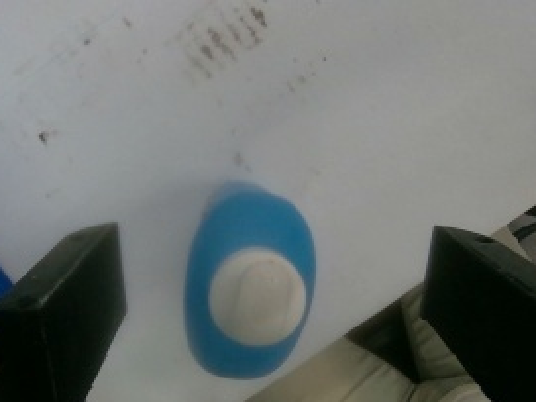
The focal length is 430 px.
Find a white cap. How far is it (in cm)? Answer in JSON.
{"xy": [256, 295], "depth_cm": 13.2}
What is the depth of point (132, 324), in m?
0.34
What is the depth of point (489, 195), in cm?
33.3
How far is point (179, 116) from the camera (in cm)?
31.6
